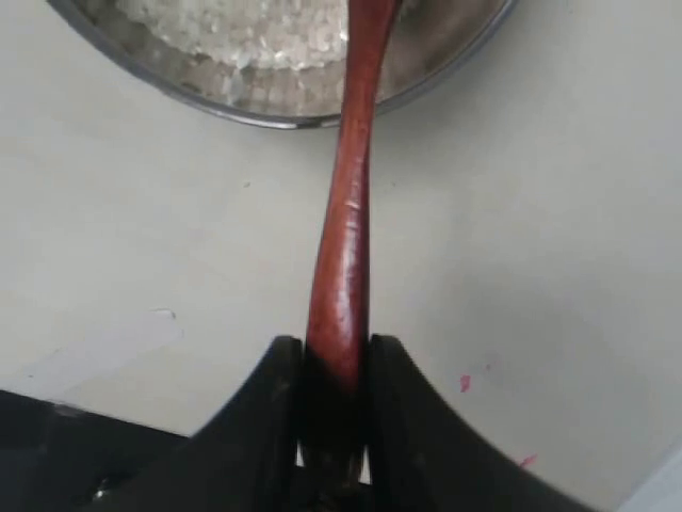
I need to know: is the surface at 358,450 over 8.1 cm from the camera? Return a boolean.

true

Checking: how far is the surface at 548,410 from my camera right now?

34.4 cm

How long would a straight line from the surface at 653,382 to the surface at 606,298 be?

10.6 cm

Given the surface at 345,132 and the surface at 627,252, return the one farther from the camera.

the surface at 627,252

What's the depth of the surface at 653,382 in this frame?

37.0 cm

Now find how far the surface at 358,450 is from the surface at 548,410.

28.5 cm

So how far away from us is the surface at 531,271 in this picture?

28.4 cm

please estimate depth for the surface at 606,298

31.4 cm

